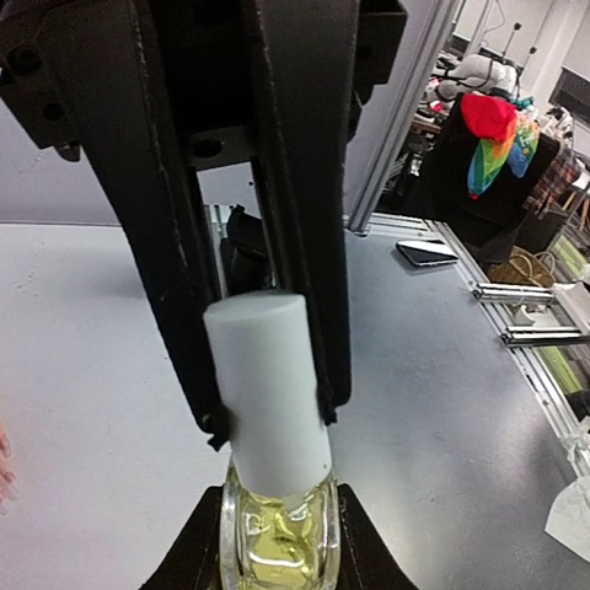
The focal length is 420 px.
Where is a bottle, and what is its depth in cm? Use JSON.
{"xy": [280, 504], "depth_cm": 6.6}
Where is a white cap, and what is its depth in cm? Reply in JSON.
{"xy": [258, 331], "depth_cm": 5.8}
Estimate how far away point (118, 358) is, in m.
0.501
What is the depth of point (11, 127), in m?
0.543
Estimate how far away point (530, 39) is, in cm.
400.0
